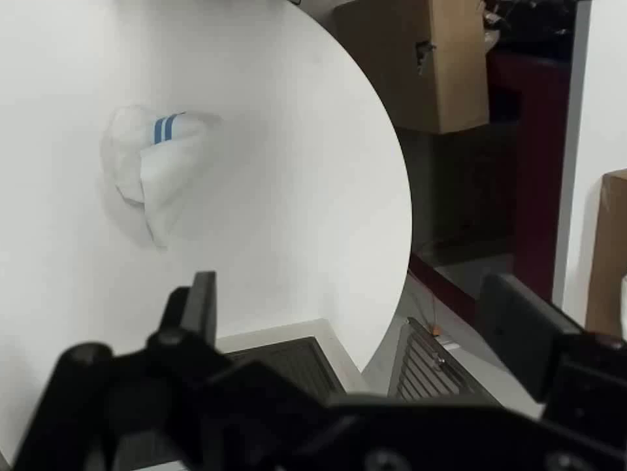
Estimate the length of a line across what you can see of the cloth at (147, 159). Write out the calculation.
Physical size ≈ 14.5 cm
Edge pixels: (104, 136), (190, 182)
Size in the image = √((190 − 104)² + (182 − 136)²) = 98 px
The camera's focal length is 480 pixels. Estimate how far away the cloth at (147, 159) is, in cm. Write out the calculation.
Depth = focal length × physical size / size in the image = 480 × 14.5 / 98 = 71.0 cm
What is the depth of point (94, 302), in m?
0.80
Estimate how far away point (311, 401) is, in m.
0.09
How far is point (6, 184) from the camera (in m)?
0.71
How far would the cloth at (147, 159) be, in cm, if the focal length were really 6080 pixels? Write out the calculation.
Depth = focal length × physical size / size in the image = 6080 × 14.5 / 98 = 899.6 cm
